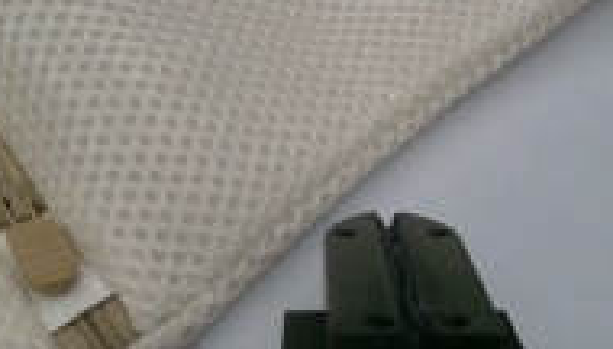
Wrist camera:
From the viewpoint of this photo, pixel (x=272, y=108) is 0.17 meters away.
Pixel (x=137, y=311) lies at roughly 0.14 meters from the camera.
Measured in 3D, the distance from pixel (x=430, y=166) to pixel (x=137, y=311) is 0.08 meters.
The camera sees pixel (x=456, y=198) at a depth of 0.18 meters.
The camera sees pixel (x=362, y=92) at a depth of 0.18 meters.
The real-world distance between pixel (x=440, y=140) and pixel (x=272, y=108) is approximately 0.05 meters.
